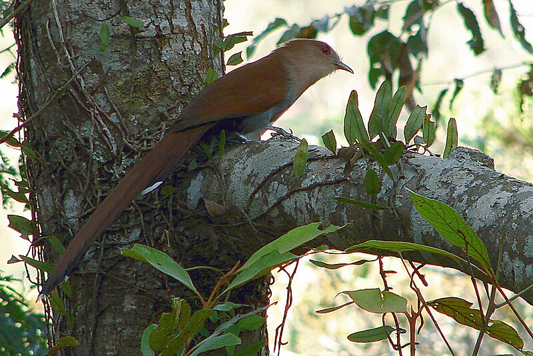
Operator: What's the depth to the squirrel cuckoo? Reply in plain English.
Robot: That's 1046 millimeters.
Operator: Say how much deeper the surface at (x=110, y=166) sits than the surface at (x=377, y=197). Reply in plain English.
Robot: Around 173 millimeters deeper.
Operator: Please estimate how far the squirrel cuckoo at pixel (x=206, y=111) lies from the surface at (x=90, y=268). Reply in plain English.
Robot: Approximately 219 millimeters.
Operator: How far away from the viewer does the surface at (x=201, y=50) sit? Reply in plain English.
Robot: I'd estimate 1095 millimeters.
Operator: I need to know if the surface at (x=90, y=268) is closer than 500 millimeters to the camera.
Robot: no
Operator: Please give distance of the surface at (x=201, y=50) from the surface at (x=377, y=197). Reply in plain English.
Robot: It's about 346 millimeters.
